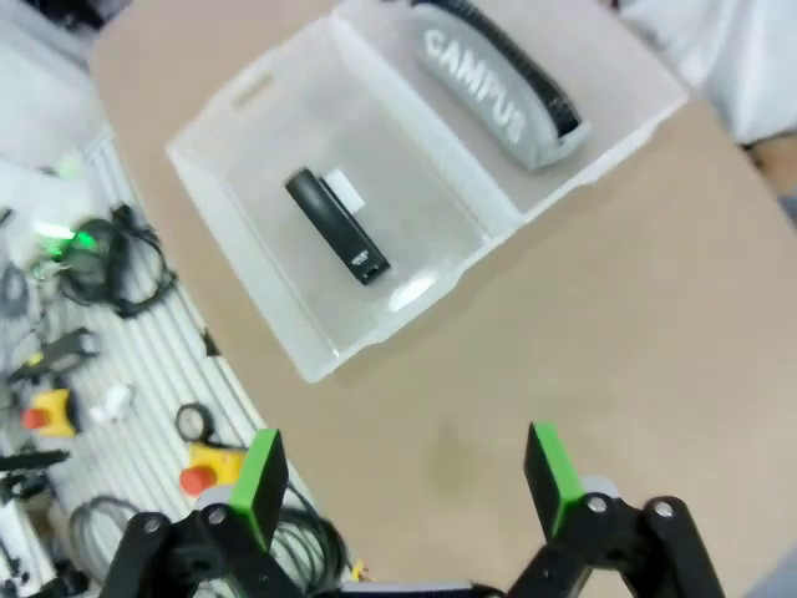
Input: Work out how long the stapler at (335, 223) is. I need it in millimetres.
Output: 121 mm
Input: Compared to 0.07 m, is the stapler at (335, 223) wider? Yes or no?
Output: no
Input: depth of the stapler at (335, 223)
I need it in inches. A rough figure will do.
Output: 15 in
